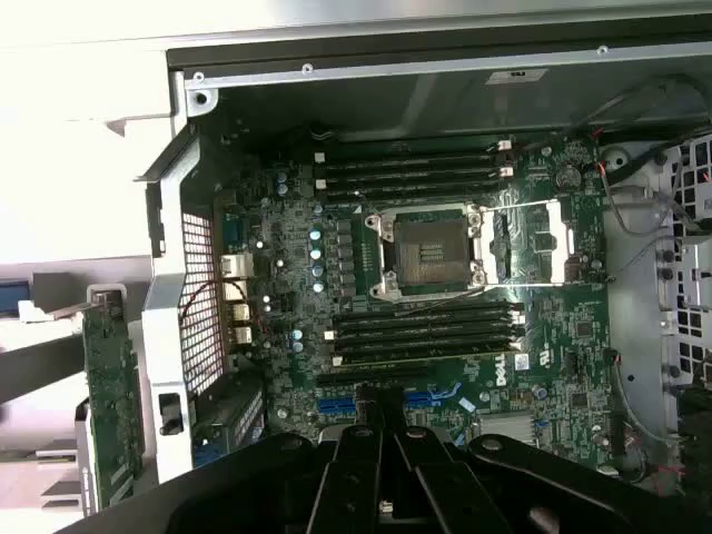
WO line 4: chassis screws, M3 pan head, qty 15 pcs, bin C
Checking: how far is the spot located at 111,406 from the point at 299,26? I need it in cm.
My estimate is 28.0 centimeters.

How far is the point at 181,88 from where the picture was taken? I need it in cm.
20.0 centimeters, roughly.

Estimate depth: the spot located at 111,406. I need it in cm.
About 31.1 centimeters from the camera.

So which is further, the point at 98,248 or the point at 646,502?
I'd go with the point at 98,248.

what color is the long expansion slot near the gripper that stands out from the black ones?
blue

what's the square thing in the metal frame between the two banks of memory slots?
CPU socket

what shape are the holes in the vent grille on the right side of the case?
roughly square

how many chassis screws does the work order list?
15 pcs

